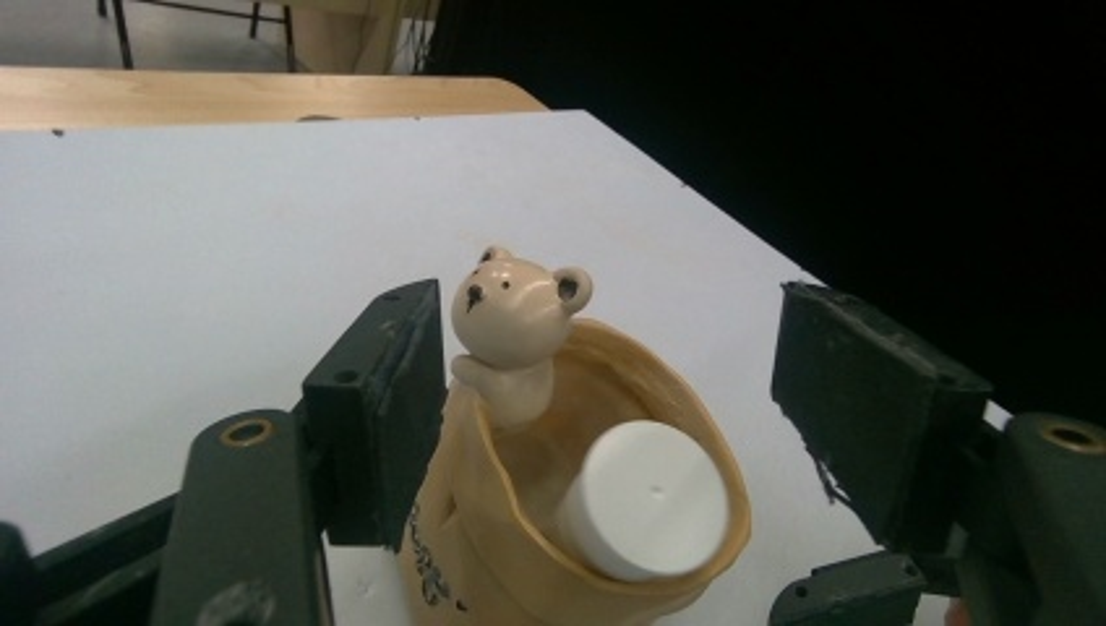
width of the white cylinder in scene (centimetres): 3
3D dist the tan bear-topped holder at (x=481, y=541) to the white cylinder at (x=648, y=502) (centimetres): 4
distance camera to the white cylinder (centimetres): 10
